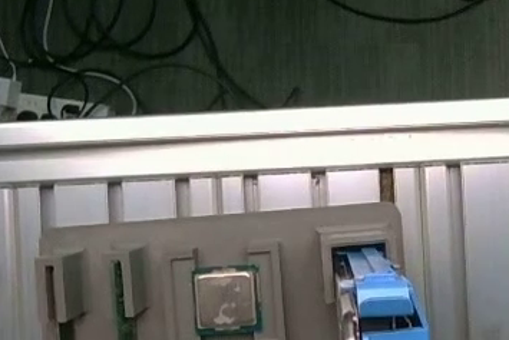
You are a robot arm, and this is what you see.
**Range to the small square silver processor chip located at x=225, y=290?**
0.309 m

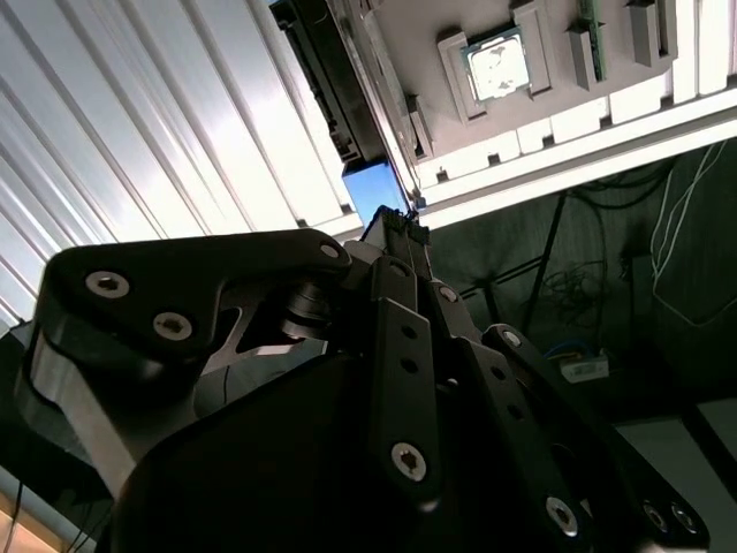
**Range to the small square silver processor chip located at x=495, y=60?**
0.283 m

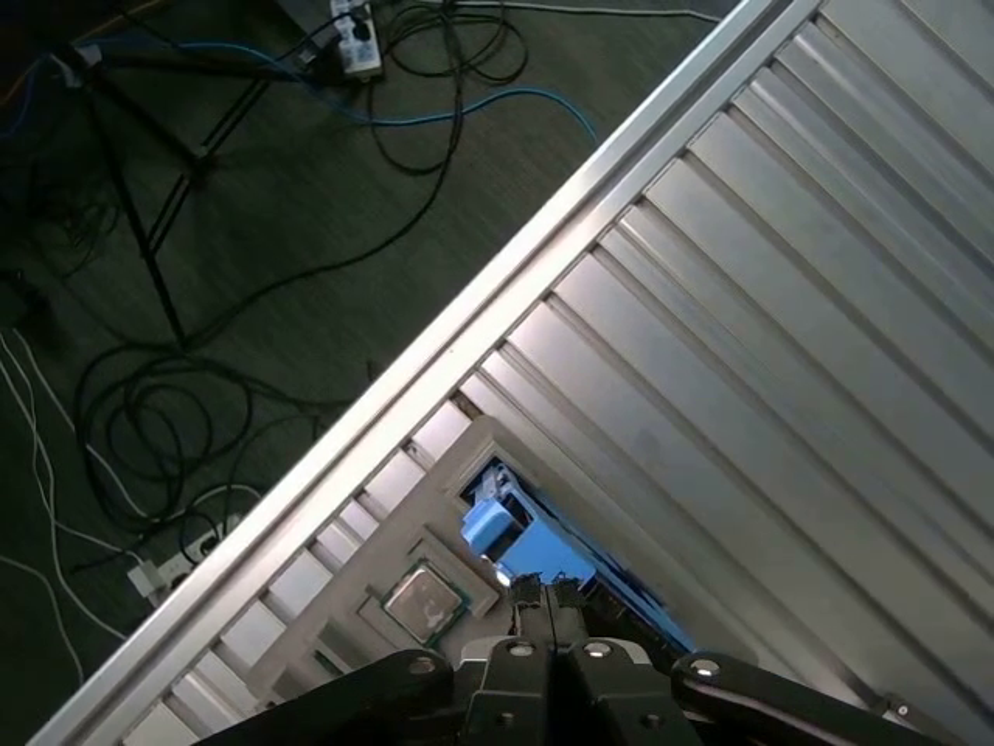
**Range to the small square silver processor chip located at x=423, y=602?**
0.333 m

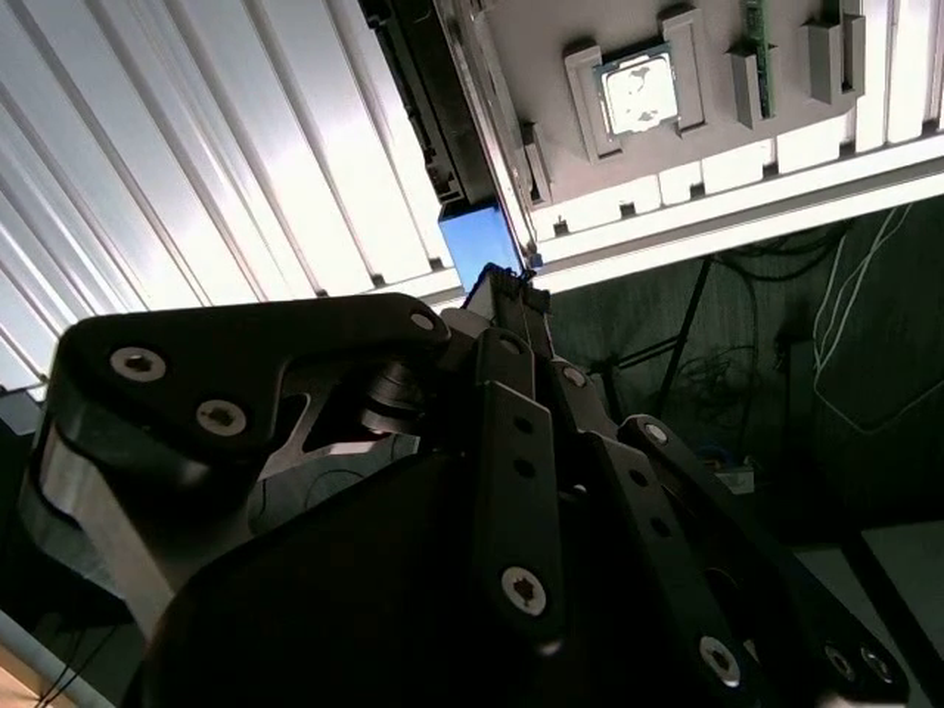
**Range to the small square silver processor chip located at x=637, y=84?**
0.284 m

